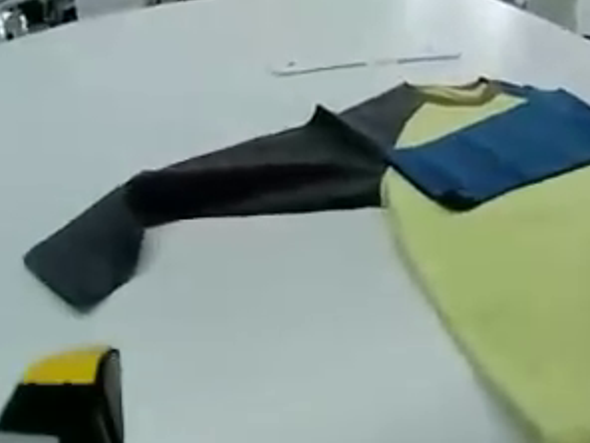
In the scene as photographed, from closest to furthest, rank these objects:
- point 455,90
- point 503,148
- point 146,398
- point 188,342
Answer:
point 146,398, point 188,342, point 503,148, point 455,90

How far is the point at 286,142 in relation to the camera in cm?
38.5

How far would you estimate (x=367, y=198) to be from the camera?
32.3 cm

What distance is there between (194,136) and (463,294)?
0.296 metres

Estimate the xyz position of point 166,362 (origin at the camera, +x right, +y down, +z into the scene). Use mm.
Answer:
(-75, 80, 225)

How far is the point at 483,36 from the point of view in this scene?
67.7cm

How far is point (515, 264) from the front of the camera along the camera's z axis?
0.260 metres

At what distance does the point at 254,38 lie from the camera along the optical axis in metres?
0.661

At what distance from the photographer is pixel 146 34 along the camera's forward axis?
73.5 centimetres

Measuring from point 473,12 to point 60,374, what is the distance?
1014mm

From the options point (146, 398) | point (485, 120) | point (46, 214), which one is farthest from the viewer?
point (485, 120)

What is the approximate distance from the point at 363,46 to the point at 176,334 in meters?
0.530

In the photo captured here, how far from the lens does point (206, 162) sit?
0.329 m

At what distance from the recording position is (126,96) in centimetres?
50.3

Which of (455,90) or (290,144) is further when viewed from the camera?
(455,90)

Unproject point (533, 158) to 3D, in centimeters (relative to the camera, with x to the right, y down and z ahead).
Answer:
(22.3, -5.7, 35.0)

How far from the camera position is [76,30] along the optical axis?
2.750 ft

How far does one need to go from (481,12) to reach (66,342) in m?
1.015

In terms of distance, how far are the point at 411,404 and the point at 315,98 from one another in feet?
1.191

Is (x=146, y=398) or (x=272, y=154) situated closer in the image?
(x=146, y=398)

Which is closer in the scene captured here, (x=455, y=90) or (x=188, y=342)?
(x=188, y=342)

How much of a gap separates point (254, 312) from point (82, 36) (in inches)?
32.53

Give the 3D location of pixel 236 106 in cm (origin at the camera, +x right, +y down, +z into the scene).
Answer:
(-6.8, -12.7, 46.2)
